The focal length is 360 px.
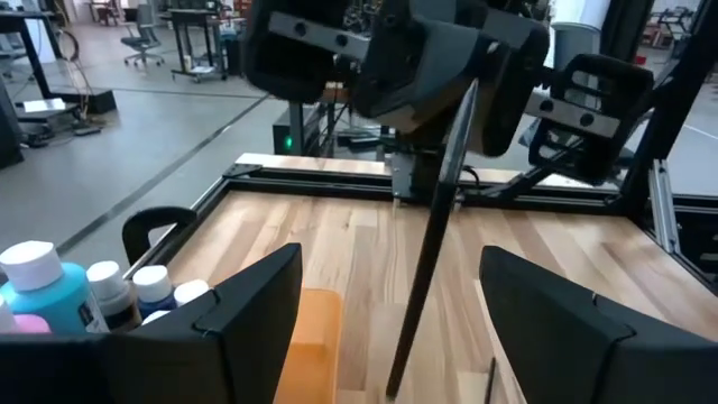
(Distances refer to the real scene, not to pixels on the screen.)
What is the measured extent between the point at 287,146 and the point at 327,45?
1.93 metres

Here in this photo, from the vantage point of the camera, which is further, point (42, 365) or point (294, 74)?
point (294, 74)

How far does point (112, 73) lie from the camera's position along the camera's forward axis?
4.75m

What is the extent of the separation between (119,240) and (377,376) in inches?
78.30

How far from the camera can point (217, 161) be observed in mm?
2763

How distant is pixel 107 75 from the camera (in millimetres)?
4677

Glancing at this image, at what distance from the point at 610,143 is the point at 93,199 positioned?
2.71 m

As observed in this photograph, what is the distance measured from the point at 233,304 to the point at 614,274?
1.910 feet

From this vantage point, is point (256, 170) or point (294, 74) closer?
point (294, 74)

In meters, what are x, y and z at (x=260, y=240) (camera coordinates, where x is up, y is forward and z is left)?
(-0.053, 0.540, 0.149)

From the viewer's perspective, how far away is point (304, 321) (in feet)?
1.24

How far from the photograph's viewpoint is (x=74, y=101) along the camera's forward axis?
327.4 cm

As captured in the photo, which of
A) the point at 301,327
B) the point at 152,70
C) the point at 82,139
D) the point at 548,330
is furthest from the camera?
the point at 152,70

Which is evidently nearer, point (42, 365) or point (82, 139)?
point (42, 365)

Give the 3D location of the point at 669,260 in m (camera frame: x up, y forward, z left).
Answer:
(-0.083, 0.536, -0.460)

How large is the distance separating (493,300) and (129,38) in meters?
6.17

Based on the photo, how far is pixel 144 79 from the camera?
183.99 inches

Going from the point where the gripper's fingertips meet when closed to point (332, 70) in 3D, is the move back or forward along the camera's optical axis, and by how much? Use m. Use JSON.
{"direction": "forward", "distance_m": 0.071}

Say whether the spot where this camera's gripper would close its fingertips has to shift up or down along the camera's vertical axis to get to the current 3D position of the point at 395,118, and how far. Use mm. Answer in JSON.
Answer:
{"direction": "up", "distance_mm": 55}

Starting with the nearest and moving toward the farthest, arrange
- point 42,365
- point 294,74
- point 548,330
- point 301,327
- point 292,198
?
point 42,365 → point 548,330 → point 294,74 → point 301,327 → point 292,198

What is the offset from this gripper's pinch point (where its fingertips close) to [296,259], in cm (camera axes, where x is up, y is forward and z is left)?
(0.4, -1.1, 2.8)

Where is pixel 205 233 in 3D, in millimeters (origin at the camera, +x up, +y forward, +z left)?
(-44, 547, 234)

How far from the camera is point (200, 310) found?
0.07 m

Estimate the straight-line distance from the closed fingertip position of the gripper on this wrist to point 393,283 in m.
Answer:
0.37

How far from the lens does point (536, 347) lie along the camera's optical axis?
7.9 cm

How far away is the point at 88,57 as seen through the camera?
481.0 centimetres

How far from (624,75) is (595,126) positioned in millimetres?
26
